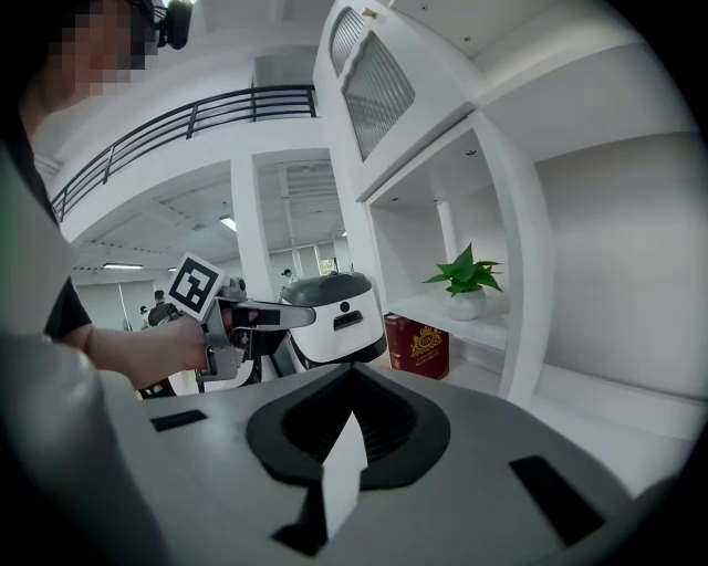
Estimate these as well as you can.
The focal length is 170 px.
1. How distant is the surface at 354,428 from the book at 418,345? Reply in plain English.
It comes to 25.2 centimetres.
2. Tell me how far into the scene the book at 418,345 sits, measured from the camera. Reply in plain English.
I'd say 35.8 centimetres.
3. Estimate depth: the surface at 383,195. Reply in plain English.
I'd say 30.4 centimetres.
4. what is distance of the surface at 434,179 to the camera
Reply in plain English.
About 25.3 centimetres from the camera.
